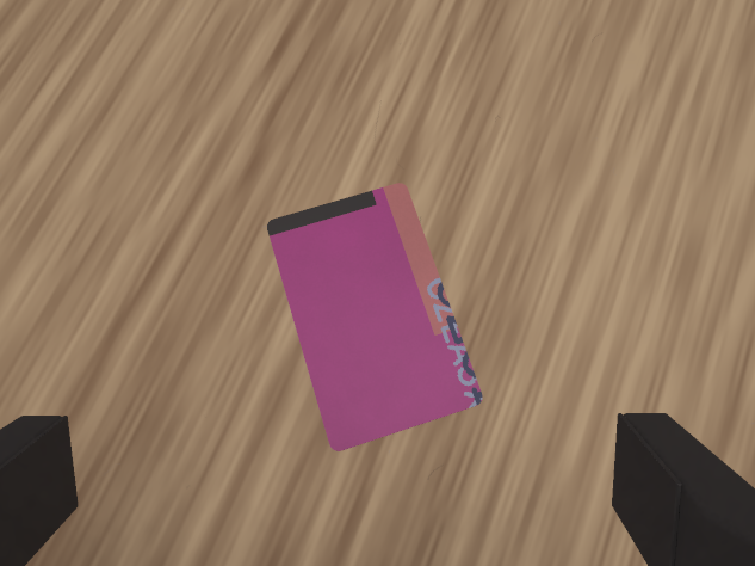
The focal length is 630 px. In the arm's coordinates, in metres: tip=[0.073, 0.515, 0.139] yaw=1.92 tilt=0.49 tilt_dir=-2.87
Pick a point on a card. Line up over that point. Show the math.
Card: at (372, 317)
Where the gripper would land: (356, 463)
Offset right in the image ~ 0.005 m
Offset up in the image ~ 0.049 m
Image right, in the arm's axes = (cos(yaw), sin(yaw)) = (cos(1.92), sin(1.92)) = (-0.342, 0.940)
Image up, in the arm's axes = (-sin(yaw), cos(yaw)) = (-0.940, -0.342)
Move = offset right * image right + offset up * image up = 0.005 * (-0.342, 0.940) + 0.049 * (-0.940, -0.342) = (-0.048, -0.012) m
New position = tip + move = (0.073, 0.515) + (-0.048, -0.012) = (0.025, 0.503) m
Distance to move = sqrt((-0.048)**2 + (-0.012)**2) = 0.049 m
Already lined up (within 0.02 m)? 0.049 >= 0.02, so no
